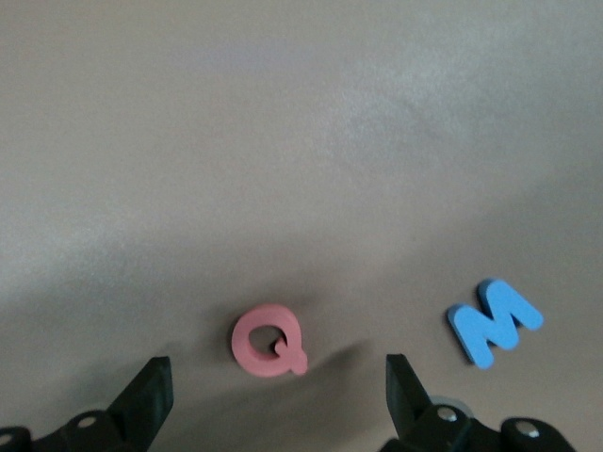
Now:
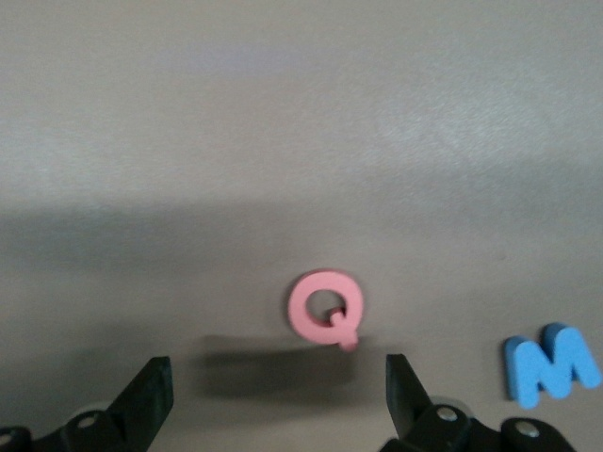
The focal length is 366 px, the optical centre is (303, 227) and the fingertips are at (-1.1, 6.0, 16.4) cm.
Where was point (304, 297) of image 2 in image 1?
[245, 339]
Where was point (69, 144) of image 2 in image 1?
out of view
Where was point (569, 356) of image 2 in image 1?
[505, 307]
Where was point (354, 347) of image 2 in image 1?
[306, 366]
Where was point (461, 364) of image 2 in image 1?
[414, 348]
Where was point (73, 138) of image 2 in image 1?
out of view
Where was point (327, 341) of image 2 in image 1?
[280, 371]
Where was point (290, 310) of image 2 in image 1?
[235, 355]
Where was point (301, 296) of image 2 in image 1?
[242, 338]
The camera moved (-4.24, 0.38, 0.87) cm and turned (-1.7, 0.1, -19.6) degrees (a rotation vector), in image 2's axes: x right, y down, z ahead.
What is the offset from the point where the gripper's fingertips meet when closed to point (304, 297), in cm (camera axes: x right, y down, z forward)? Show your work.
Match in image 1: (245, 339)
Lens distortion: small
With the camera's turn undone = (245, 339) rotated by (1.7, -0.1, 19.6) degrees = (213, 302)
Parallax in x = 213 − 304 = -91 px
Pixels from centre = 213 − 303 = -90 px
Depth = (focal length × move right − pixels from centre × move ahead) / parallax = (366 × (-4.24) − (-90) × 0.87) / (-91) = (-1551.84 − (-78.3)) / (-91) = -1473.54 / (-91) = 16.2 cm
Right of the camera = (x − centre x) × depth / focal length = (304 − 303) × 16.2 / 366 = 0.0 cm
Down from the camera = (y − centre y) × depth / focal length = (297 − 227) × 16.2 / 366 = 3.1 cm
Offset = (right, down, depth) − fingertips = (0.0, 3.1, 16.2) − (-1.1, 6.0, 16.4) = (1.1, -2.9, -0.2) cm
Would closing now pinch that exact spot? no
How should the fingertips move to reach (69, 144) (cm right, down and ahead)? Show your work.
Match in image 1: out of view, so can't triangulate
Depth by eye ≈ 15.6 cm
Right of the camera = (x − centre x) × depth / focal length = (69 − 303) × 15.6 / 366 = -10.0 cm
Down from the camera = (y − centre y) × depth / focal length = (144 − 227) × 15.6 / 366 = -3.5 cm
Offset = (right, down, depth) − fingertips = (-10.0, -3.5, 15.6) − (-1.1, 6.0, 16.4) = (-8.9, -9.5, -0.8) cm
Would closing now pinch that exact spot? no
